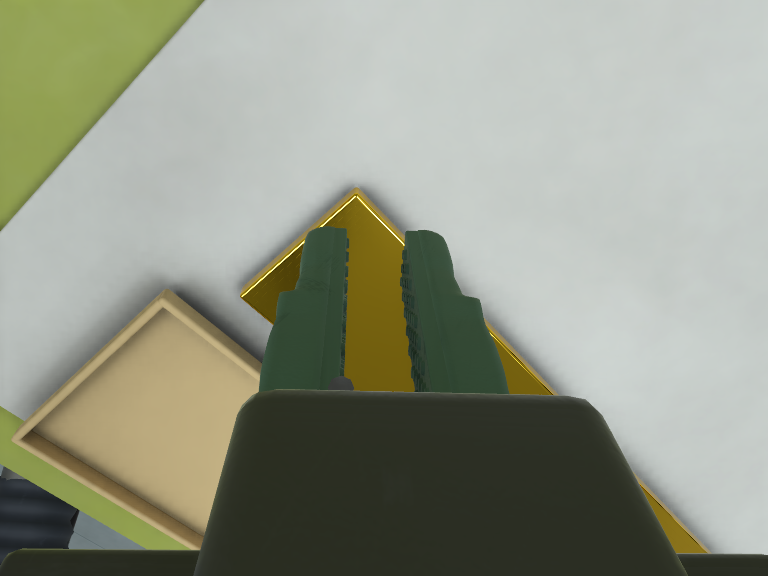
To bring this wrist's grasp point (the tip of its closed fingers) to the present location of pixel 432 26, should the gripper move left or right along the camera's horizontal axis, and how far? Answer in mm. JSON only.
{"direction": "right", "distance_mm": 25}

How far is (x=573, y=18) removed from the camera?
0.912 ft

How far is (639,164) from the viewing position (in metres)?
0.313

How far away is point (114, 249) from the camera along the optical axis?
32.5cm

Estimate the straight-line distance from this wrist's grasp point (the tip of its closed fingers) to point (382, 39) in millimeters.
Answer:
155

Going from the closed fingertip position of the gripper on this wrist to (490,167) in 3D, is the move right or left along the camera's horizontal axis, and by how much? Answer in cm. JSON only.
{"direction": "right", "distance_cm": 5.8}

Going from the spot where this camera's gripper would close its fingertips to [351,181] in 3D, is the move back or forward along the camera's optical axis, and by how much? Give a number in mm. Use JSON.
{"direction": "forward", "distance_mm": 144}

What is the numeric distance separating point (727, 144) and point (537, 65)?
11.2cm

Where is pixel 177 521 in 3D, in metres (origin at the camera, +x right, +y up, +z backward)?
(-0.142, -0.161, -0.409)

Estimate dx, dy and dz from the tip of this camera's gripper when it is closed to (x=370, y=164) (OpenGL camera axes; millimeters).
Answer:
(-4, 55, -140)

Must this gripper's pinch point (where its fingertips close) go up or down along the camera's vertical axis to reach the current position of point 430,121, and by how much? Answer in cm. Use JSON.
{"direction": "up", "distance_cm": 7.4}

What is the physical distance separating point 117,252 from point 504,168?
0.214 m

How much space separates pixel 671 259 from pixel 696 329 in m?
0.055

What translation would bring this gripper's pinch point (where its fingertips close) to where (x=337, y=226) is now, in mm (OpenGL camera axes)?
(-22, 23, -143)

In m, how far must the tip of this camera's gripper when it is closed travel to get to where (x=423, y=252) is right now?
0.022

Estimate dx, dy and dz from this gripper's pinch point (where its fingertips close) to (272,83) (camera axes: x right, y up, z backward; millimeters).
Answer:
(-51, 90, -119)

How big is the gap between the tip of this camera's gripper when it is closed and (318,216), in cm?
15.8

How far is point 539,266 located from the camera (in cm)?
34.0

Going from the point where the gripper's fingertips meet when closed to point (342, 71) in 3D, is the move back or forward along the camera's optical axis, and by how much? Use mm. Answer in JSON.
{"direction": "forward", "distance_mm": 117}

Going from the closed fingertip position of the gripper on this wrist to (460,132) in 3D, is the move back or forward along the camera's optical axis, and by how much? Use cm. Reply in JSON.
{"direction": "forward", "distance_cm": 13.3}
